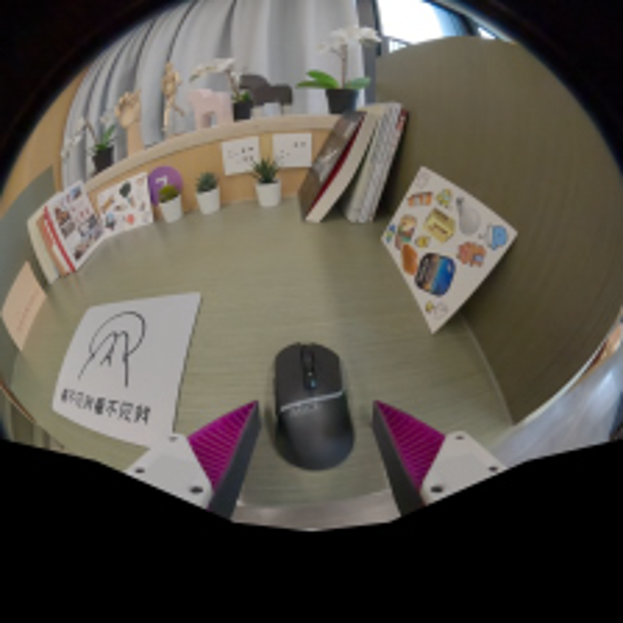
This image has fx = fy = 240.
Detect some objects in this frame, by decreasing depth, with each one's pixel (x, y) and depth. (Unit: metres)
1. small potted succulent: [171, 209], 0.469 m
2. white paper with drawing: [123, 207], 0.466 m
3. small potted succulent: [207, 193], 0.460 m
4. small potted succulent: [265, 171], 0.457 m
5. purple round card: [159, 176], 0.449 m
6. book: [351, 201], 0.417 m
7. book: [379, 176], 0.370 m
8. book: [346, 146], 0.335 m
9. book: [443, 240], 0.253 m
10. black computer mouse: [312, 424], 0.156 m

